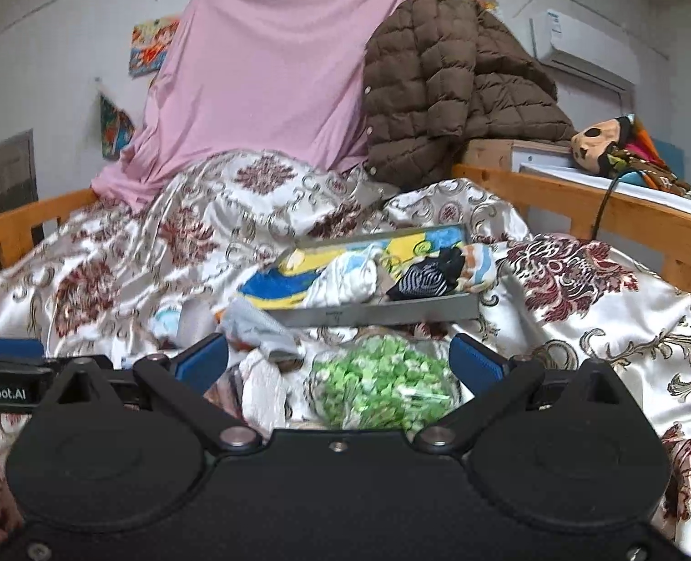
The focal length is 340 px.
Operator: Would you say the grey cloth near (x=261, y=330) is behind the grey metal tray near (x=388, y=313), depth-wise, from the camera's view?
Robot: No.
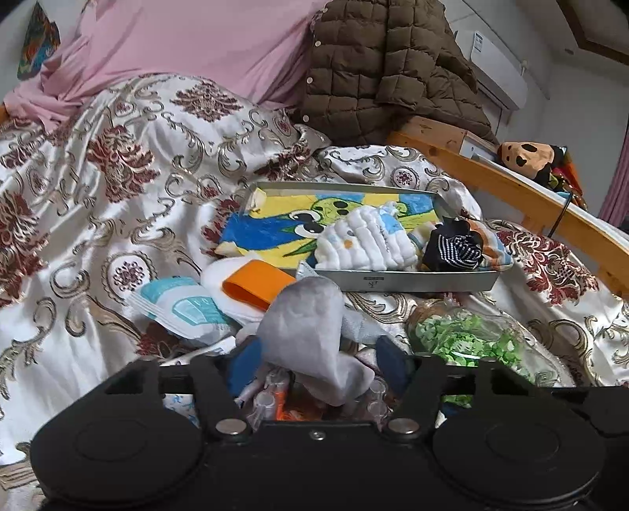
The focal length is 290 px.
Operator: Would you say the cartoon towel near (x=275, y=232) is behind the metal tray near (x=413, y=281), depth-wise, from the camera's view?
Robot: Yes.
